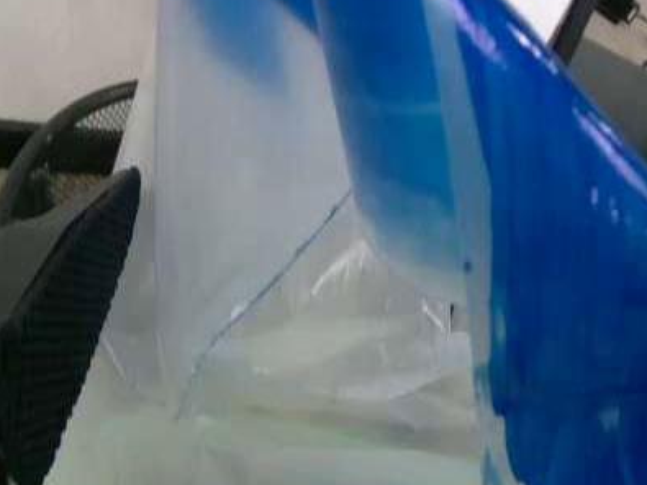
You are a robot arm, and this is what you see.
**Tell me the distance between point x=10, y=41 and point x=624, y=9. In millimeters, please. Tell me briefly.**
Best guess: 2040 millimetres.

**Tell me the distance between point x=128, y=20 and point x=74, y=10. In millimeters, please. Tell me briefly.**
Best guess: 52 millimetres.

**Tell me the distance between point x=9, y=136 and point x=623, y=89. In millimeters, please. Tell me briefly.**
Best guess: 1299 millimetres.

